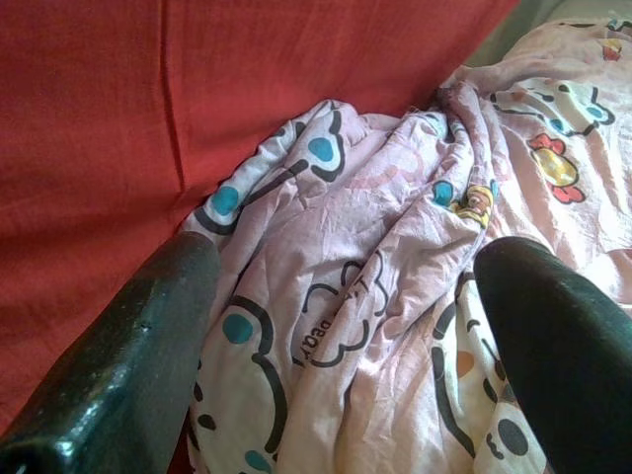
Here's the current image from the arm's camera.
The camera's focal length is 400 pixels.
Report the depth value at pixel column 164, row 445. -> roughly 7.0 centimeters
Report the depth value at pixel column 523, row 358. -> roughly 8.1 centimeters
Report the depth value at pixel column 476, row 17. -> roughly 49.4 centimeters
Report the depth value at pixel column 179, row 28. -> roughly 17.2 centimeters
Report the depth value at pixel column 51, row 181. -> roughly 16.7 centimeters
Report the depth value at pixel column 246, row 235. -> roughly 33.7 centimeters
